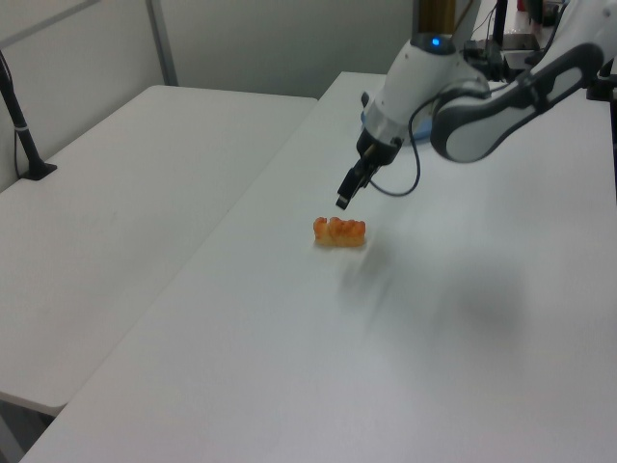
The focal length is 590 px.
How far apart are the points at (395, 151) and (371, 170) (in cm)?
6.2
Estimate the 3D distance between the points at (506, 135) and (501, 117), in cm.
3.7
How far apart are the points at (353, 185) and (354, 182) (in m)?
0.006
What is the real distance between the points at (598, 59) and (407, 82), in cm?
26.6
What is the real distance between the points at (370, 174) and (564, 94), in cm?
35.3
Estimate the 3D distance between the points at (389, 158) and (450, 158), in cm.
14.7
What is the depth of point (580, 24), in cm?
80.8
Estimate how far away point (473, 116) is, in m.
0.86
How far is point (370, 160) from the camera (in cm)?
103.4
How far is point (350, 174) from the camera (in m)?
1.03
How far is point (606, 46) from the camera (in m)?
0.81
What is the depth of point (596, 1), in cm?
80.3
